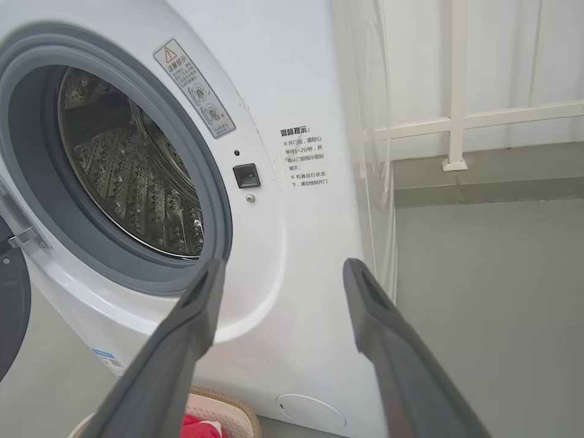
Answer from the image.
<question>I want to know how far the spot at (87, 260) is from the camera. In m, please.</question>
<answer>0.422 m.</answer>
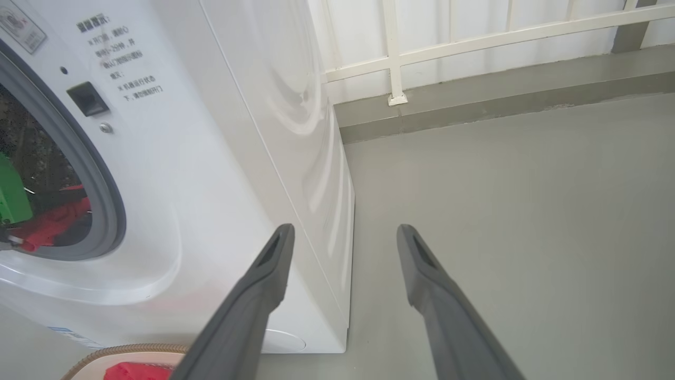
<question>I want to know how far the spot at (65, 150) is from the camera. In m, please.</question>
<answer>0.202 m.</answer>
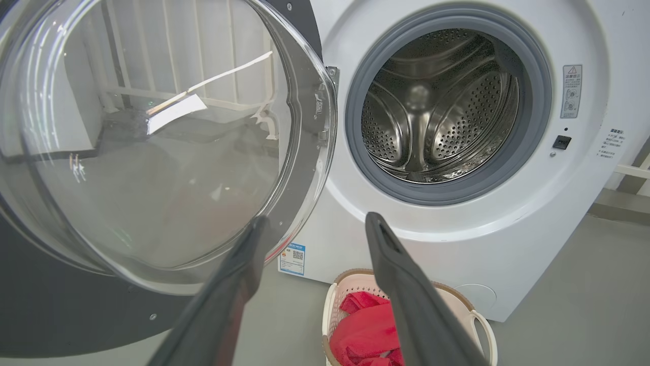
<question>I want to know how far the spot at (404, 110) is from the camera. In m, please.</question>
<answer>0.748 m.</answer>
